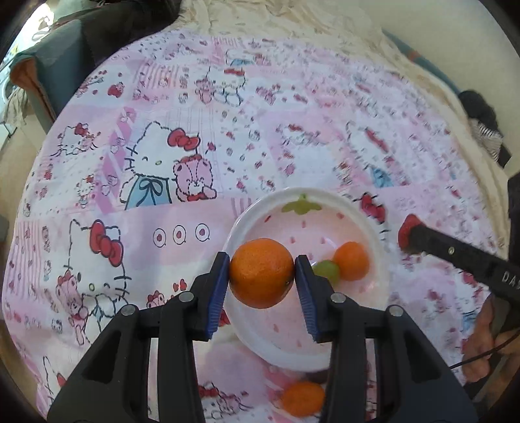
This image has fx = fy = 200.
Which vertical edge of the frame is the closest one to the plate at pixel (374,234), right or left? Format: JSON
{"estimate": "right"}

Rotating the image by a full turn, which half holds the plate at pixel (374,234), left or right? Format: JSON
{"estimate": "right"}

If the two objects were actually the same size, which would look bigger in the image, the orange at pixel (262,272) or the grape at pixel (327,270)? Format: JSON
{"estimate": "the orange"}

